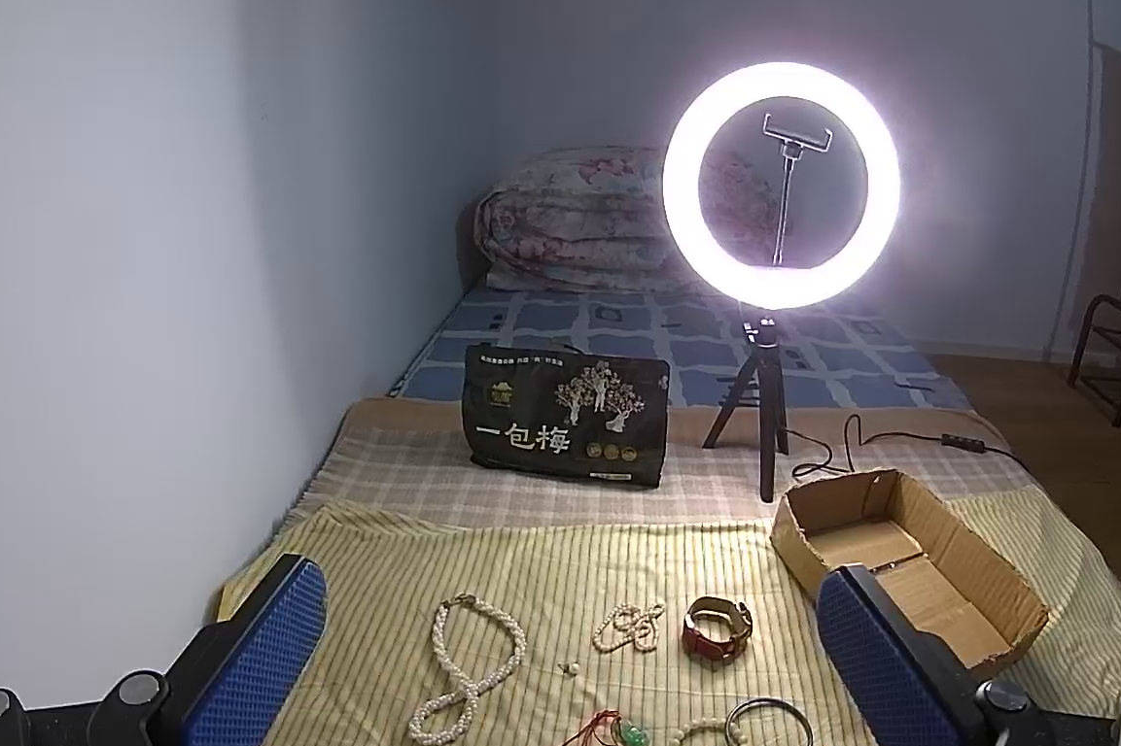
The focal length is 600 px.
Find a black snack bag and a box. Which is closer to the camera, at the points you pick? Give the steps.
Black snack bag: at (572, 415), depth ≈ 67.3 cm
Box: at (880, 520), depth ≈ 59.3 cm
Depths: 59.3 < 67.3
Closer to the camera: box
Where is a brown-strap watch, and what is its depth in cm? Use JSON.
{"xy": [707, 647], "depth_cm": 45.0}
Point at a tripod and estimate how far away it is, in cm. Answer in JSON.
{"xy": [760, 366], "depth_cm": 65.1}
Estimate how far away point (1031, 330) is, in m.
1.847
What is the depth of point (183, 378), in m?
0.447
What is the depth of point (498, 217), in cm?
131.1
